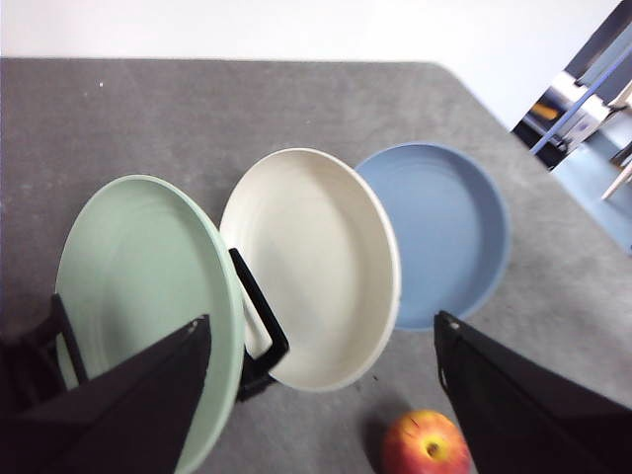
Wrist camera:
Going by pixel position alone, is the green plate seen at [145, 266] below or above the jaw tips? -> above
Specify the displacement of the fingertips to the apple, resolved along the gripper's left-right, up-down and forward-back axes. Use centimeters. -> 8.4 to the right, 22.2 down and 18.6 forward
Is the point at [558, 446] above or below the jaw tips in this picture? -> below
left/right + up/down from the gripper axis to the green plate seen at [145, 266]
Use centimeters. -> 13.0 to the left and 6.3 down
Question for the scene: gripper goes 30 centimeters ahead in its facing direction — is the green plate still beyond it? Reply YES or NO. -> NO
